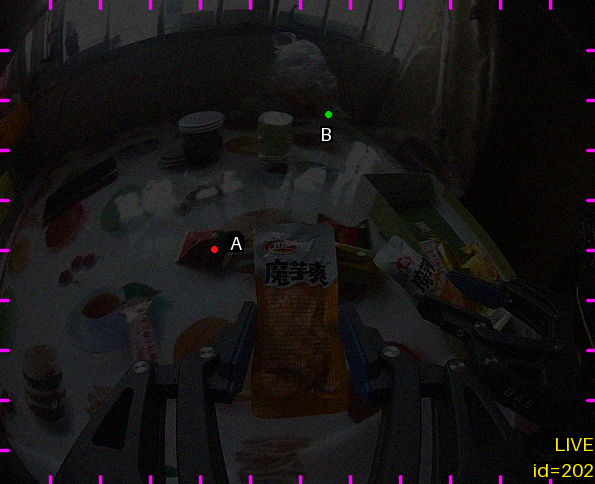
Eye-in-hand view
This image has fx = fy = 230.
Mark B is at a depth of 0.450 meters.
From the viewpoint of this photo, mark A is 0.194 meters away.
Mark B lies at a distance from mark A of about 0.410 meters.
